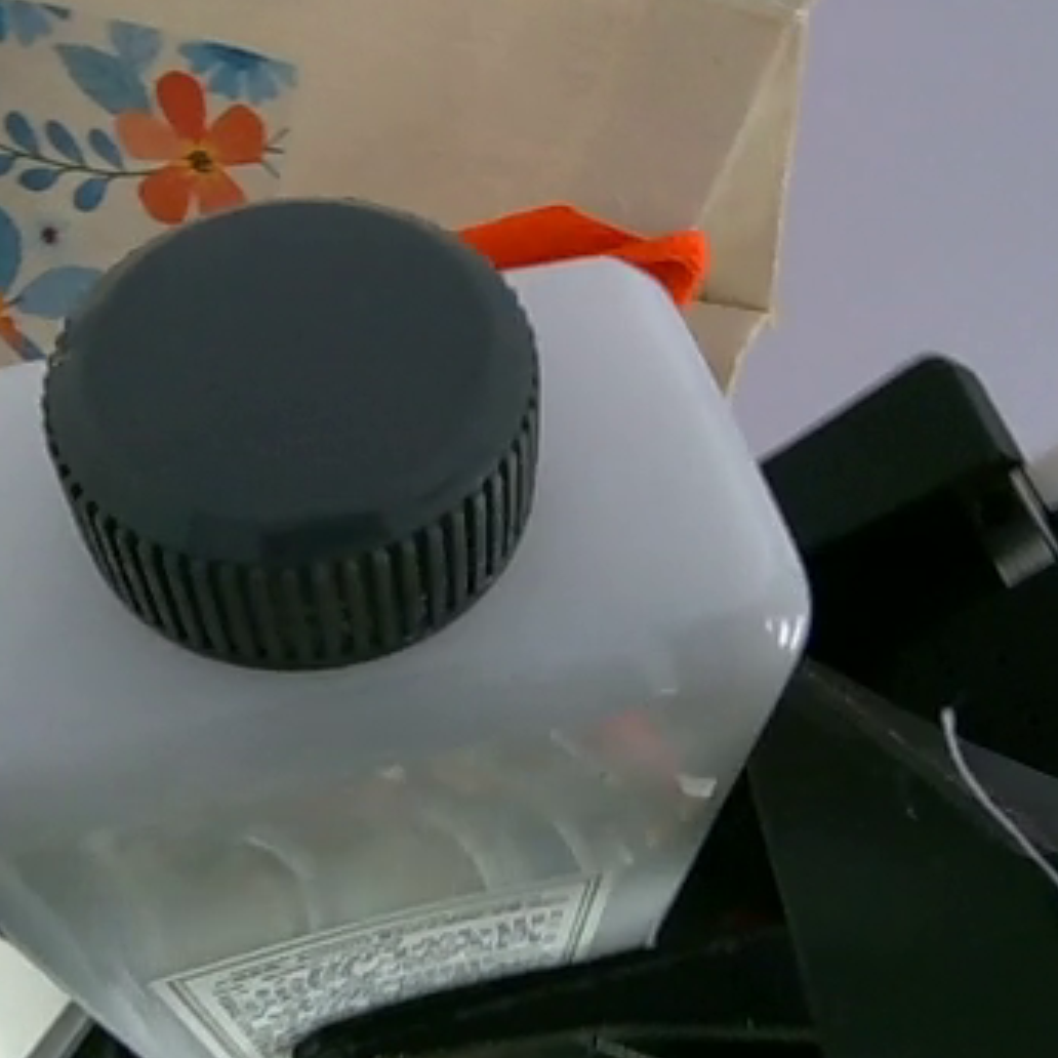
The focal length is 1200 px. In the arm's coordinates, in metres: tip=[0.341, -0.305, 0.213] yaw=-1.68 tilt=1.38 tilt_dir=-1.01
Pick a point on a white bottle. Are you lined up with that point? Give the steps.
White bottle: pixel (364, 708)
Spot straight below the gripper: left of the picture
Error right in the picture ≈ -0.055 m, after correcting for the viewing angle (in raw pixels, the point is right of the landing spot)
Error up in the picture ≈ 0.016 m
Picture right, in the arm's axes = (cos(yaw), sin(yaw)) = (cos(-1.68), sin(-1.68)) = (-0.109, -0.994)
Picture up, in the arm's axes = (-sin(yaw), cos(yaw)) = (0.994, -0.109)
Move = error right × picture right + error up × picture up = -0.055 × (-0.109, -0.994) + 0.016 × (0.994, -0.109) = (0.022, 0.053) m
New position = tip + move = (0.341, -0.305) + (0.022, 0.053) = (0.363, -0.252) m
Distance to move = √(0.022² + 0.053²) = 0.057 m
Lined up (within 0.02 m)? 0.057 ≥ 0.02, so no
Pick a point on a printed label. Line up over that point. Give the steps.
Printed label: pixel (250, 1007)
Spot straight below the gripper: left of the picture
Error right in the picture ≈ -0.019 m, after correcting for the viewing angle (in raw pixels, the point is right of the landing spot)
Error up in the picture ≈ -0.037 m
Picture right, in the arm's axes = (cos(yaw), sin(yaw)) = (cos(-1.68), sin(-1.68)) = (-0.109, -0.994)
Picture up, in the arm's axes = (-sin(yaw), cos(yaw)) = (0.994, -0.109)
Move = error right × picture right + error up × picture up = -0.019 × (-0.109, -0.994) + (-0.037) × (0.994, -0.109) = (-0.035, 0.023) m
New position = tip + move = (0.341, -0.305) + (-0.035, 0.023) = (0.306, -0.282) m
Distance to move = √((-0.035)² + 0.023²) = 0.042 m
Already lined up (within 0.02 m)? 0.042 ≥ 0.02, so no
